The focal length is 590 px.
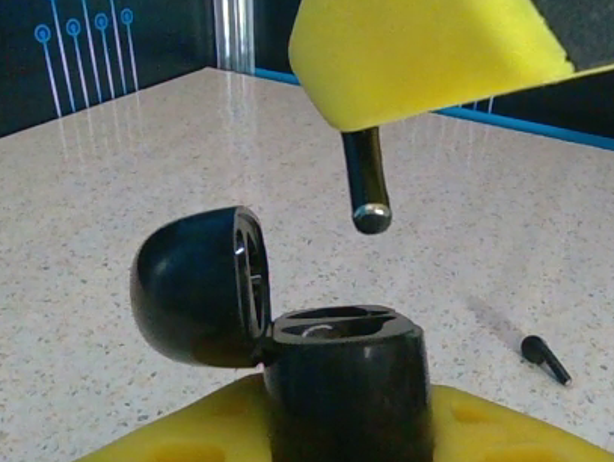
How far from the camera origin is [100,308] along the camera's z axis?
35.5cm

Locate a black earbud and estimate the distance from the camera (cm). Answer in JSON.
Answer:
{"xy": [367, 181], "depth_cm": 8.6}

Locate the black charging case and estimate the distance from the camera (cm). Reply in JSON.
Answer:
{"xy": [347, 423], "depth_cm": 6.2}

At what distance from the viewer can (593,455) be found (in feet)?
0.211

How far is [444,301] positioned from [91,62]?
0.483 m

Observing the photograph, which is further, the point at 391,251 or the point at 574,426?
the point at 391,251

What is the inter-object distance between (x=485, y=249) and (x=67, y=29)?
47.6cm

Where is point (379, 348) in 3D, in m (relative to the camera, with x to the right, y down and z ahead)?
(0.008, 0.012, 0.063)

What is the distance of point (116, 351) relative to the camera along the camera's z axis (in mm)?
323

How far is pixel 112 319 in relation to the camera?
13.66 inches

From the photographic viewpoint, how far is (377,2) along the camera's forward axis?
6.6 cm

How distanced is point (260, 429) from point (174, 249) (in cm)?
2.4

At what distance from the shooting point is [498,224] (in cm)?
44.2

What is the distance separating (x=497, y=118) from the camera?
673mm

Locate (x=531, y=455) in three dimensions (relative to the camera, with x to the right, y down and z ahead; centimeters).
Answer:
(2.6, 2.6, 6.6)

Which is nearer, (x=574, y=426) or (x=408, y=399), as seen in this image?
(x=408, y=399)

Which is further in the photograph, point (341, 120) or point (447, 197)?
point (447, 197)

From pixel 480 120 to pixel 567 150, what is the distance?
127 millimetres

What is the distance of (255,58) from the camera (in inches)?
32.44

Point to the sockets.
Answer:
[337,328]
